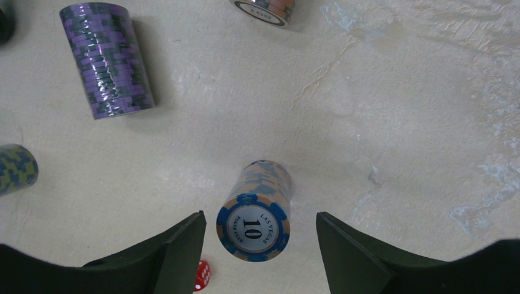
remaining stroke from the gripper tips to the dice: 1 centimeter.
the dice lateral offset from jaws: Left by 5 centimeters.
